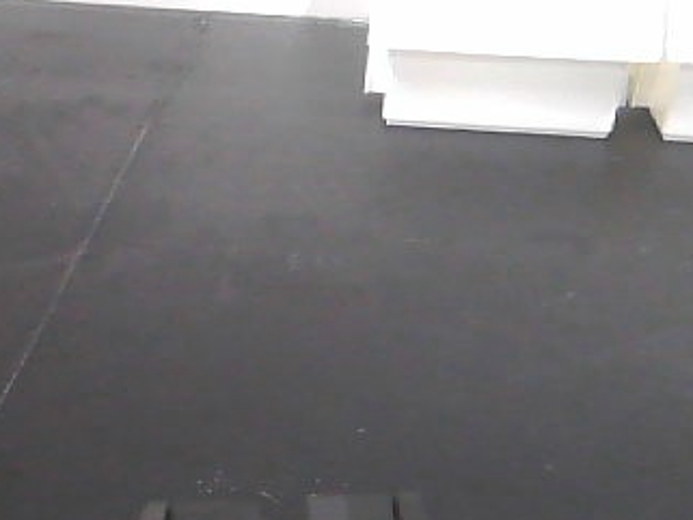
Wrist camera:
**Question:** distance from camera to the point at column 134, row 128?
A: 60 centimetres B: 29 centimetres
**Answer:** A: 60 centimetres

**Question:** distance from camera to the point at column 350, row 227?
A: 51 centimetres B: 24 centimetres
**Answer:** A: 51 centimetres

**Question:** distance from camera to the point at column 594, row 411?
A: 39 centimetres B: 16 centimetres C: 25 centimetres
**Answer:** A: 39 centimetres

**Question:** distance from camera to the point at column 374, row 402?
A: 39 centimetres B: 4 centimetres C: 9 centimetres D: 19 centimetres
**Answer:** A: 39 centimetres

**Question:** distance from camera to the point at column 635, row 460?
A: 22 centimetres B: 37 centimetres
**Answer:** B: 37 centimetres

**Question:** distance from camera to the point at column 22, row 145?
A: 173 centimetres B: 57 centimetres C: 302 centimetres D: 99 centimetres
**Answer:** B: 57 centimetres

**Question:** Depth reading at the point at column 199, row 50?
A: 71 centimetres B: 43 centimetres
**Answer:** A: 71 centimetres

